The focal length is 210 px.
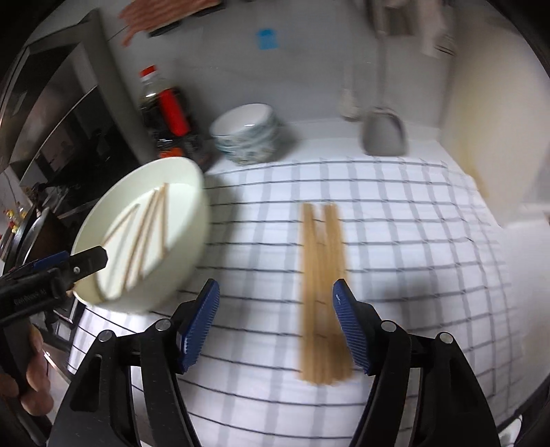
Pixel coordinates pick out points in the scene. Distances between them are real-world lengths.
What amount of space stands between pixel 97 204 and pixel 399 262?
529 millimetres

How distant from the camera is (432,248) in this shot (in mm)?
229

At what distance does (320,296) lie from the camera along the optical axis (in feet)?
0.74

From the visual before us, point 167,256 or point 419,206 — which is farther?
point 419,206

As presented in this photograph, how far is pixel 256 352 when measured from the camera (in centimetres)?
20.1

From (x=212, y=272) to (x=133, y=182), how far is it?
274 mm

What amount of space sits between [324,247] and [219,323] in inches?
6.29

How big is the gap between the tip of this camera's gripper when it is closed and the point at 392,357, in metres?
0.08

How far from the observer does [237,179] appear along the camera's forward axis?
0.36 metres

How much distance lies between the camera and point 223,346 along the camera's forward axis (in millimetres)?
209

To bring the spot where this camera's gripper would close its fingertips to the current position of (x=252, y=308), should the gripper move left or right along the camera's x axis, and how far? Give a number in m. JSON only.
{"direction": "left", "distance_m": 0.028}

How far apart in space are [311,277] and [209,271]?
0.14 metres

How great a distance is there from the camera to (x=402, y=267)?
22.6cm

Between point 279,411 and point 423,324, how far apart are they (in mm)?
180

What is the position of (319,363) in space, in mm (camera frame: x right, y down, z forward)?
(44, 130, 182)

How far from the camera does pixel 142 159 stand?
40.8 cm

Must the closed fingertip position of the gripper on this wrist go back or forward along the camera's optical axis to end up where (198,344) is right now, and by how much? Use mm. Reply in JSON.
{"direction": "back", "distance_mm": 51}

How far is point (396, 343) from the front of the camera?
6.2 centimetres

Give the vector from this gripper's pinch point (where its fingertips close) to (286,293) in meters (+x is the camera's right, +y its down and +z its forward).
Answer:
(0.011, 0.031, 0.109)

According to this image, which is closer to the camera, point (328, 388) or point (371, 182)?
point (328, 388)

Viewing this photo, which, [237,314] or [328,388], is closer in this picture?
[328,388]

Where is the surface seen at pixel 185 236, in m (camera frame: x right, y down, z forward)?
(-0.103, 0.003, 0.225)

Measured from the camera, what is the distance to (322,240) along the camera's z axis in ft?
0.89

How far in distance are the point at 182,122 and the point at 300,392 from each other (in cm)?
43.7

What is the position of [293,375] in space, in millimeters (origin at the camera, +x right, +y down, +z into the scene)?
(17, 144, 180)

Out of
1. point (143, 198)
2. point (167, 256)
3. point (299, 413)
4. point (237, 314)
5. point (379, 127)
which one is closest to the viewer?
point (299, 413)

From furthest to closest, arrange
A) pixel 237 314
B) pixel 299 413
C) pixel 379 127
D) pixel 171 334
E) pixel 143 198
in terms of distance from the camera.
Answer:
1. pixel 143 198
2. pixel 379 127
3. pixel 237 314
4. pixel 299 413
5. pixel 171 334
